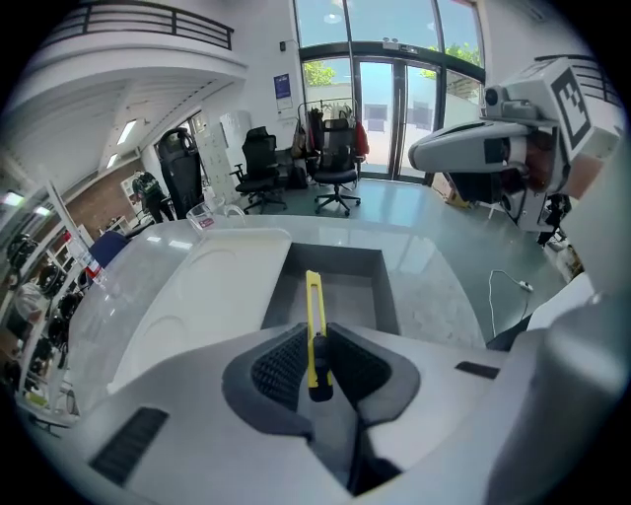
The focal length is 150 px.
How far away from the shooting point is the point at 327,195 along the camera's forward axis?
2030 mm

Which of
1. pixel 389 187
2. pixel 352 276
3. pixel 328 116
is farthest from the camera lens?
pixel 389 187

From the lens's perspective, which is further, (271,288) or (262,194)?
(262,194)

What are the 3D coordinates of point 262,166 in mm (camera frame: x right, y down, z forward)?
(-775, -1266, 1943)

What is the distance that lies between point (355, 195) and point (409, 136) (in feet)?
5.809

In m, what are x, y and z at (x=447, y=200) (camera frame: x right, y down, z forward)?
(2.267, -0.894, 2.006)

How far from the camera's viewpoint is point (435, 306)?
0.174 m

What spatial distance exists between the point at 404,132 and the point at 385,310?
11.459ft

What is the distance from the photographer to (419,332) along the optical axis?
15.2 cm

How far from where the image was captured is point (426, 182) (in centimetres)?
261.2

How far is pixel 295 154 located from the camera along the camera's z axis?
247.1 cm

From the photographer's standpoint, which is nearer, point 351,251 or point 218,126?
point 351,251

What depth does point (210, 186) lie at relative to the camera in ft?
10.290

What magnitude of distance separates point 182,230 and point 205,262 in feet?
1.376

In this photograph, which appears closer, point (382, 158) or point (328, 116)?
point (328, 116)

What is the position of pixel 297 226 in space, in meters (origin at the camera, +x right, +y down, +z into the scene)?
(-0.043, -0.062, 0.347)

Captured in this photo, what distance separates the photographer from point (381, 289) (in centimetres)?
16.8

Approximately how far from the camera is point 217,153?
8.025 feet

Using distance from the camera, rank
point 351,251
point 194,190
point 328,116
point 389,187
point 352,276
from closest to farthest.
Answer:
point 351,251 → point 352,276 → point 194,190 → point 328,116 → point 389,187

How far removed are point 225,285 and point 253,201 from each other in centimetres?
263.8

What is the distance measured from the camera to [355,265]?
20.5cm

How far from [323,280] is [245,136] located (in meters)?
3.390

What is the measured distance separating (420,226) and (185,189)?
2.260 meters
